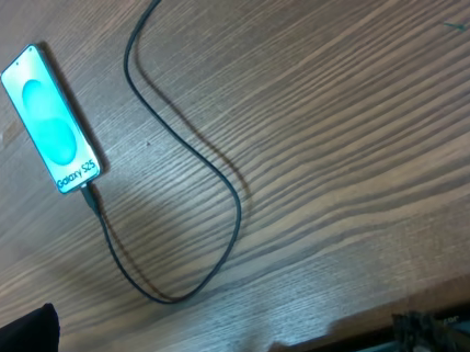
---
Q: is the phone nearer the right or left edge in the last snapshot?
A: left
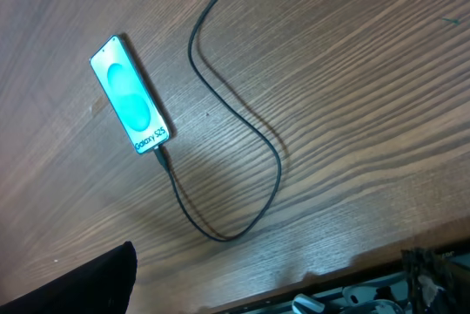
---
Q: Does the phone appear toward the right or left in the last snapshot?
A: left
